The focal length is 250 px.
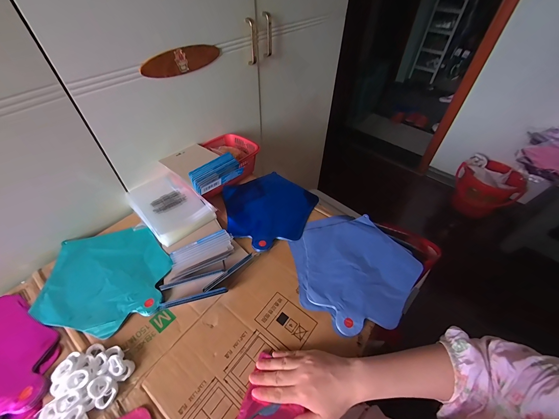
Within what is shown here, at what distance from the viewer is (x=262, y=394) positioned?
357mm

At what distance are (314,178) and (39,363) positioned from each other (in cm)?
133.8

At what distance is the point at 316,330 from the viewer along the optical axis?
43.2 cm

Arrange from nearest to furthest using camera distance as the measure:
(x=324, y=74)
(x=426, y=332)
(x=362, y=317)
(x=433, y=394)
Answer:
(x=433, y=394), (x=362, y=317), (x=324, y=74), (x=426, y=332)

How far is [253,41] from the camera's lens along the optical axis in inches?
26.40

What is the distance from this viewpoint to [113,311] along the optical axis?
43.6cm

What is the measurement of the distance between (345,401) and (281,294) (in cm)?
18.7

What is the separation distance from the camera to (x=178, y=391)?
364 millimetres

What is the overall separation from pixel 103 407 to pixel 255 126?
0.757 metres

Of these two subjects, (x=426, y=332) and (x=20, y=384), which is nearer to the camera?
(x=20, y=384)

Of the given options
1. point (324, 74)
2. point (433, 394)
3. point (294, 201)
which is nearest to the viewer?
point (433, 394)

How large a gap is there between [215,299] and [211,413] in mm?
163

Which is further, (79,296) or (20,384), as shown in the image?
(79,296)

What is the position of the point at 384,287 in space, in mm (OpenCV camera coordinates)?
(204, 153, 485)

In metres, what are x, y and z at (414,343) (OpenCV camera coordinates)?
(0.793, 0.785, 1.455)

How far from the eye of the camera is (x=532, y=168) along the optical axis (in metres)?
1.448

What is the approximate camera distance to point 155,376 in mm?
375

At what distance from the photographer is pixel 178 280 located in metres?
0.462

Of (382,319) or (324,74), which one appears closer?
(382,319)

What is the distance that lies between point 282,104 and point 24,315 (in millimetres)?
1172

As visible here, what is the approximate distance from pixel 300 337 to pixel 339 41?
108.8 centimetres

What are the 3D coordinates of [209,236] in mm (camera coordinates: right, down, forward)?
(-148, 57, 523)

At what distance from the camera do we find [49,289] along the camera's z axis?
0.467m
